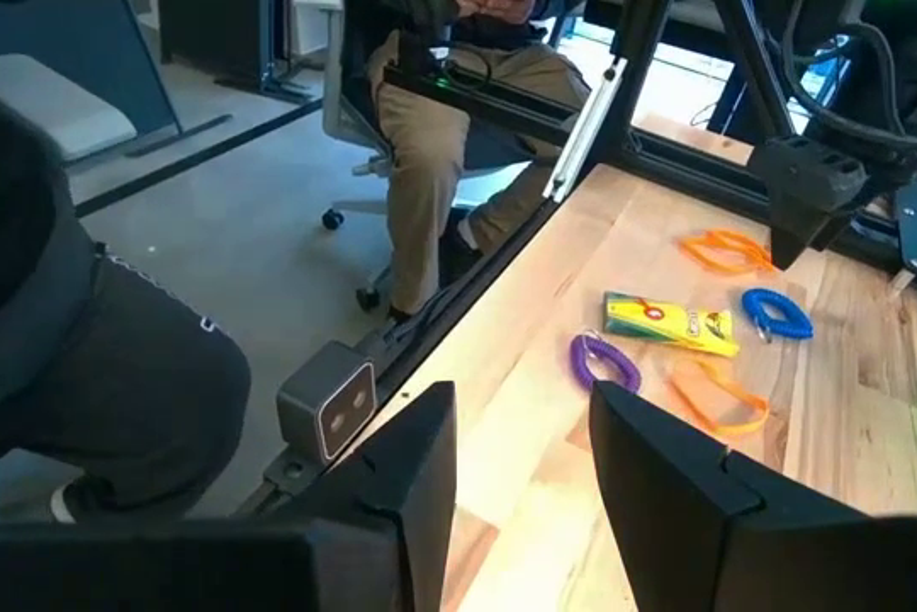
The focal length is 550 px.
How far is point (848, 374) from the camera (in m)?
0.408
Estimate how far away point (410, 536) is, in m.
0.062
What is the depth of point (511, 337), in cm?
38.5
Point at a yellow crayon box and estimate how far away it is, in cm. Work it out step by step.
Location: (698, 330)
Endpoints: (605, 313), (732, 335)
Span in pixels = √((732 − 605)² + (335 − 313)²) = 129 px
True span ≈ 9.5 cm
Depth = focal length × true span / span in pixels = 550 × 9.5 / 129 = 40.5 cm
